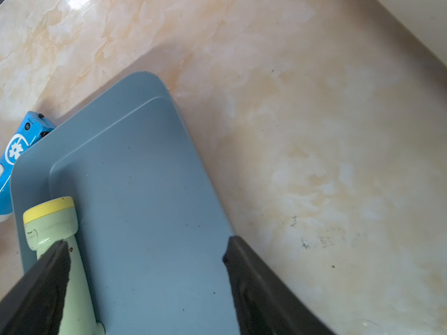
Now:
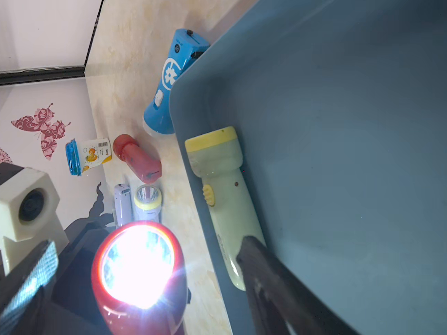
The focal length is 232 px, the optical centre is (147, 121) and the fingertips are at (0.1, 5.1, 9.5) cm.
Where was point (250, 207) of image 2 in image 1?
[82, 272]
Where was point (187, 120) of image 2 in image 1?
[28, 192]
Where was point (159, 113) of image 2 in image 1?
out of view
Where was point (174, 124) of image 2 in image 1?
[13, 199]
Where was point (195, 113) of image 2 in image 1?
[35, 187]
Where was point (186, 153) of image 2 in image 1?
[23, 227]
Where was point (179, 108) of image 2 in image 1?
[21, 182]
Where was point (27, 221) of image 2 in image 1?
out of view
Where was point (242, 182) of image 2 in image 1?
[76, 248]
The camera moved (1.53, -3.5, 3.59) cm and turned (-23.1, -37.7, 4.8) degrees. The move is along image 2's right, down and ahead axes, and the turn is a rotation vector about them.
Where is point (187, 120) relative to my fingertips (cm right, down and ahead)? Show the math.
Same point in image 1: (28, 192)
Lens distortion: small, but non-square pixels can throw off triangulation
Depth ~ 24.3 cm
Right of the camera = (x - centre x) * depth / focal length = (187 - 147) * 24.3 / 232 = 4.2 cm
Down from the camera = (y - centre y) * depth / focal length = (120 - 121) * 24.3 / 232 = -0.1 cm
From the fingertips = (right, down, depth) - fingertips = (4.2, -0.1, 24.3) - (0.1, 5.1, 9.5) = (4.1, -5.2, 14.8) cm
Would the fingertips close on that exact spot? no
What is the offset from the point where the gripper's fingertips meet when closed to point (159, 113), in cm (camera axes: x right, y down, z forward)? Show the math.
Same point in image 1: out of view, so can't triangulate
Depth ~ 27.6 cm
Right of the camera = (x - centre x) * depth / focal length = (159 - 147) * 27.6 / 232 = 1.4 cm
Down from the camera = (y - centre y) * depth / focal length = (113 - 121) * 27.6 / 232 = -1.0 cm
From the fingertips = (right, down, depth) - fingertips = (1.4, -1.0, 27.6) - (0.1, 5.1, 9.5) = (1.3, -6.1, 18.1) cm
Would the fingertips close on that exact spot? no
